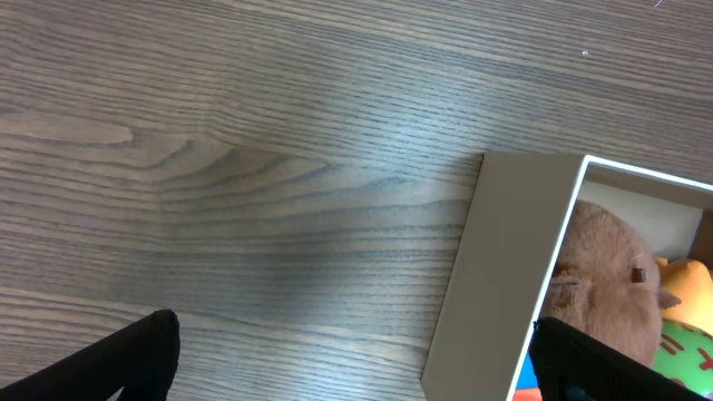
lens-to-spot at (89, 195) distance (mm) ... 242
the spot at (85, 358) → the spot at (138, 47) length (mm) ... 228
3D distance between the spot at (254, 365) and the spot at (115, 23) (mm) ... 252
